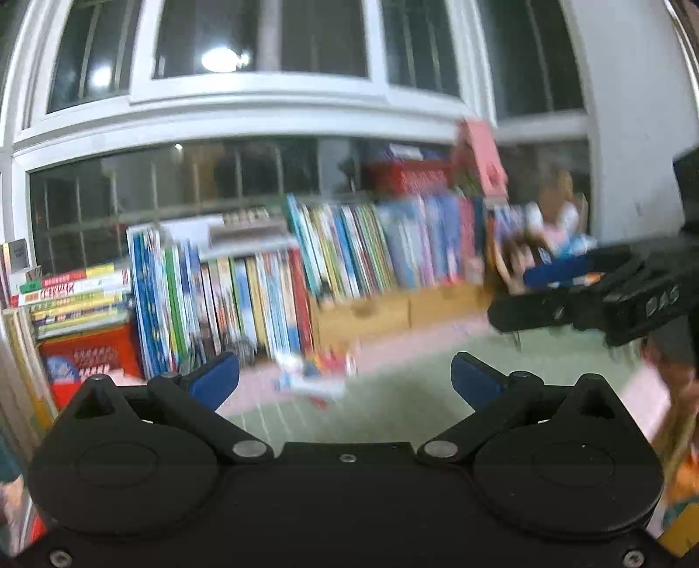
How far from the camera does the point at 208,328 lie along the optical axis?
605 millimetres

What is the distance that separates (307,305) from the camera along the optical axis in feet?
2.195

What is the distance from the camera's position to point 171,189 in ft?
2.491

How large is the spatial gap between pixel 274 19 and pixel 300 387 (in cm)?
88.4

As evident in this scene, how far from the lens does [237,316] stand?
64.3 centimetres

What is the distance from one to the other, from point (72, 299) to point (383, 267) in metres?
0.689

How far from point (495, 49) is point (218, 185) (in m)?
1.039

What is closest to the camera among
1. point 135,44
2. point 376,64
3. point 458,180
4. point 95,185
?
point 135,44

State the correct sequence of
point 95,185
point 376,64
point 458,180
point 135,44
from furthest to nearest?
point 458,180 → point 376,64 → point 95,185 → point 135,44

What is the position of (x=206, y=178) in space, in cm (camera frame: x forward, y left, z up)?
(79.1, 37.1, 26.1)

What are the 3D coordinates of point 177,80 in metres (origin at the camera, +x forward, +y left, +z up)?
(0.590, 0.393, 0.457)

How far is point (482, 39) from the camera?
2.870ft

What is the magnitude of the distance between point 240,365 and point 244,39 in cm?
78.0

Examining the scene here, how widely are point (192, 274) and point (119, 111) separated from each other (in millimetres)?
444

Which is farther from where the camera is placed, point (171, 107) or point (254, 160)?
point (254, 160)

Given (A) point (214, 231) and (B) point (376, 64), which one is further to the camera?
(B) point (376, 64)

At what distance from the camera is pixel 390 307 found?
0.752 metres

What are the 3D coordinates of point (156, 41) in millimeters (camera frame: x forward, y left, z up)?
(539, 459, 568)

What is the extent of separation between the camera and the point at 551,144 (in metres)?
0.780

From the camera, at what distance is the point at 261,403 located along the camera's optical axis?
1.636 feet

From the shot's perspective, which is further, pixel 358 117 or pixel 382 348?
pixel 358 117

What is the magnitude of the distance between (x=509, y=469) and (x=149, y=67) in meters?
0.874

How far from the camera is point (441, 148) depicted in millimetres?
949
